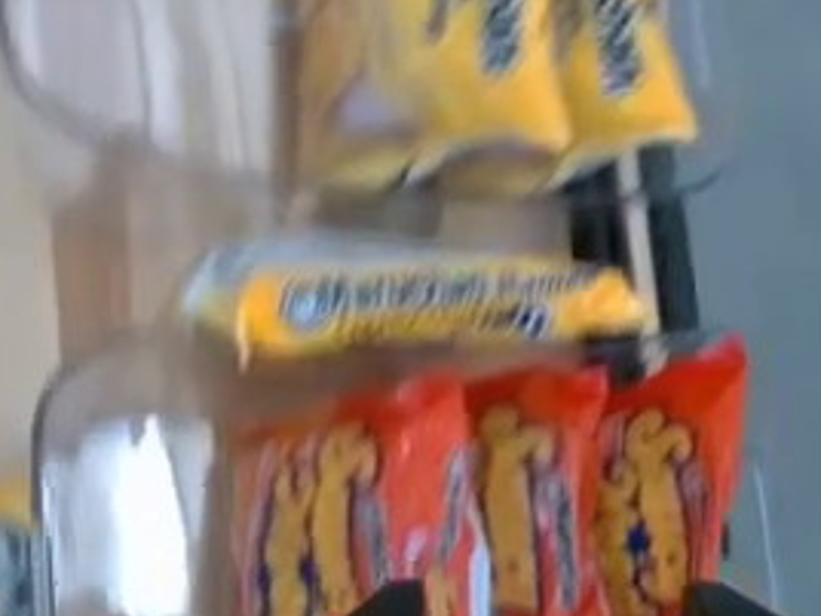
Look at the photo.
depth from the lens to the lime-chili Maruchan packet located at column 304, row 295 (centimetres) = 29
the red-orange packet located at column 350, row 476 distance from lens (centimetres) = 31
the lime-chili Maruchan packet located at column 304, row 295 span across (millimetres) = 31
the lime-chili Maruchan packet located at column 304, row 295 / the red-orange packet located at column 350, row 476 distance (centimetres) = 6
